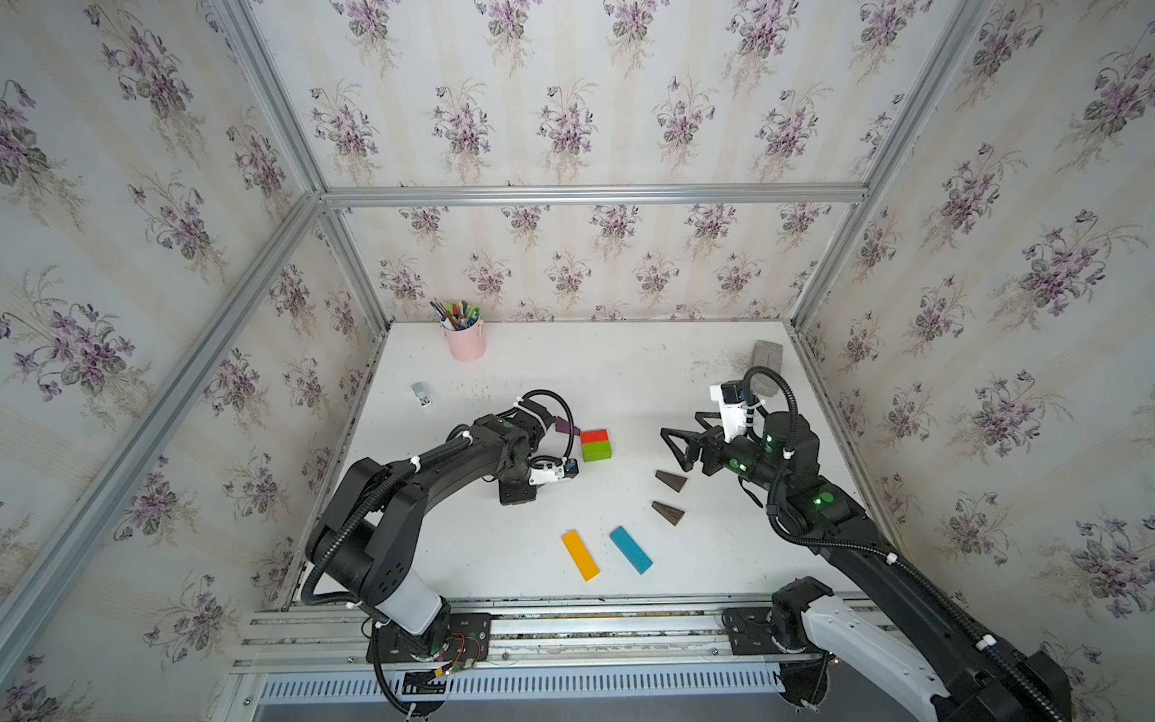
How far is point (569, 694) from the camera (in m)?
0.70
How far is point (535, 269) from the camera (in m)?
1.14
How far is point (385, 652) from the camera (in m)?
0.72
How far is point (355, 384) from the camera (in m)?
1.13
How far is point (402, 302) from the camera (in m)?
1.20
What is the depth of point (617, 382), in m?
1.10
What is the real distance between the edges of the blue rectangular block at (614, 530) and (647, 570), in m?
0.09
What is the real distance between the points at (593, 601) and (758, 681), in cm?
29.1
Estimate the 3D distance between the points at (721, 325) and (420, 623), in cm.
99.5
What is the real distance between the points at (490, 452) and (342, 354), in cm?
68.7
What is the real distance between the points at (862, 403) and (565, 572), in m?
0.78
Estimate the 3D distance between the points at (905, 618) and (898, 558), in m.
0.06
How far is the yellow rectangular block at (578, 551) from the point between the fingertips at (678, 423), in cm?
31.6
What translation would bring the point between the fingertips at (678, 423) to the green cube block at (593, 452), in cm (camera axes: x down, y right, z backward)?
8.8, -14.2, -19.1
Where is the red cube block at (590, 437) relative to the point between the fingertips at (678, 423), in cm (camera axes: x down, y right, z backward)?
5.8, -14.8, -20.8
